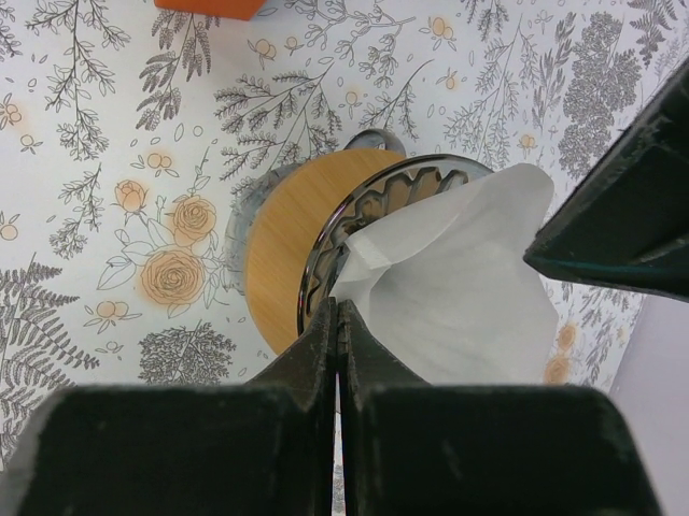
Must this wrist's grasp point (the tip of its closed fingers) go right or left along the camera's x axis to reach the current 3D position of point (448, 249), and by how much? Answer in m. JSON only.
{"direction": "right", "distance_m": 0.047}

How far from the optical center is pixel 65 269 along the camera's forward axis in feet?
0.810

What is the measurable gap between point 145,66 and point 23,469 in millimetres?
267

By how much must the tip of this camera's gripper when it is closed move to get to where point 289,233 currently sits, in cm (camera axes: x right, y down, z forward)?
(-2.1, -2.9, 3.5)

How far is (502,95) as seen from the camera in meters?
0.359

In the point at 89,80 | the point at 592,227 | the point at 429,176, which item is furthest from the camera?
the point at 89,80

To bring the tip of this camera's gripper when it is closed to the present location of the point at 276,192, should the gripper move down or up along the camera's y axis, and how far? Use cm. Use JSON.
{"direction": "up", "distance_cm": 4.7}

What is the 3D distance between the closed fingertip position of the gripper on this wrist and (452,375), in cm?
6.7

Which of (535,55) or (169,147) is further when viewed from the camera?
(535,55)

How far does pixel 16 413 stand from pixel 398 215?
0.843 ft

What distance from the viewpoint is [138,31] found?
0.240 m

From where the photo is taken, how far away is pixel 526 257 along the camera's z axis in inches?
5.70

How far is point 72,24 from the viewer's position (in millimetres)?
227

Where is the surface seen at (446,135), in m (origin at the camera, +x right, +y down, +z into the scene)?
(0.084, -0.101, 0.343)

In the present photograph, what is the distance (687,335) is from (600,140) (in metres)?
0.250

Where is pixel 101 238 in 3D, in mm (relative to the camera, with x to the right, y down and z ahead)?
(-145, -13, 252)

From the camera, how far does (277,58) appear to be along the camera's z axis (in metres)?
0.276

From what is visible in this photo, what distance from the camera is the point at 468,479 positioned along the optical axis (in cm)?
3.0

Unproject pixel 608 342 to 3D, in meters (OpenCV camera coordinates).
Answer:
(0.316, 0.098, 0.495)

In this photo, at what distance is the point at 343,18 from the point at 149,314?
239 mm

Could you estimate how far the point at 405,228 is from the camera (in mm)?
164

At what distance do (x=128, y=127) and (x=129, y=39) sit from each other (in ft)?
0.161

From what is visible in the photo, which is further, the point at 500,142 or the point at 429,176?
the point at 500,142

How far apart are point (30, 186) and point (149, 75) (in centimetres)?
9.1

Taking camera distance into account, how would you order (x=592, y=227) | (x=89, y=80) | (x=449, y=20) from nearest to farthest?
(x=592, y=227), (x=89, y=80), (x=449, y=20)

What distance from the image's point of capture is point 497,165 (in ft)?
1.220

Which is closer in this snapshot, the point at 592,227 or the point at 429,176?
the point at 592,227
